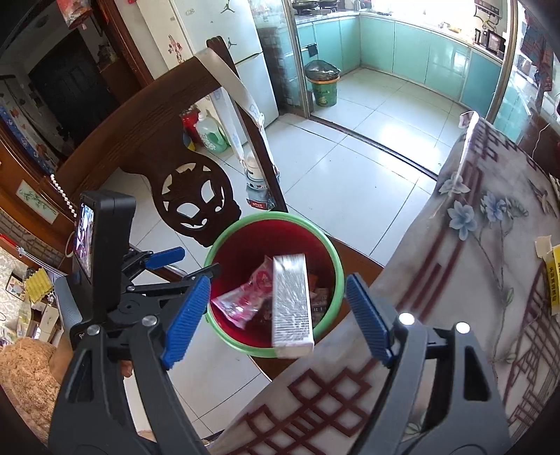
depth to the surface at (140, 327) (millimetres) = 64
camera range to the surface at (347, 236) (millimetres) = 1044
the surface at (312, 208) depth value (millimetres) = 1168
